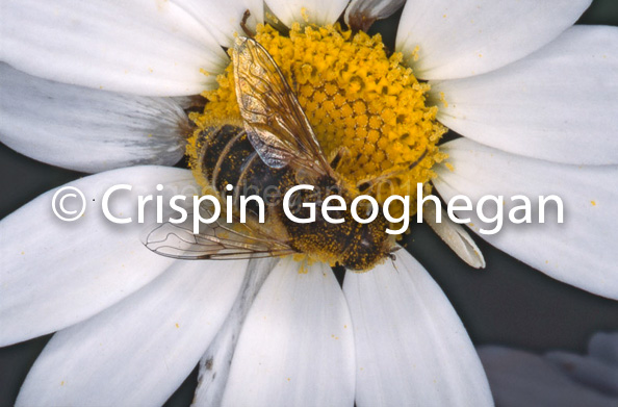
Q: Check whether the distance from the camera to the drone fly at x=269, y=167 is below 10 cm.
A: Yes
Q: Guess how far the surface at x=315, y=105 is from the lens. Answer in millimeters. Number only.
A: 75
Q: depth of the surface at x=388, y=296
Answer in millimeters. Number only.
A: 78
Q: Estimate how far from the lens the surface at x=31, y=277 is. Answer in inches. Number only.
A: 2.9
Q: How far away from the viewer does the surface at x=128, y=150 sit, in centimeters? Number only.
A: 7.7
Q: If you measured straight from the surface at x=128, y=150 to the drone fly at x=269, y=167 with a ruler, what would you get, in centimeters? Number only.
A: 1.1
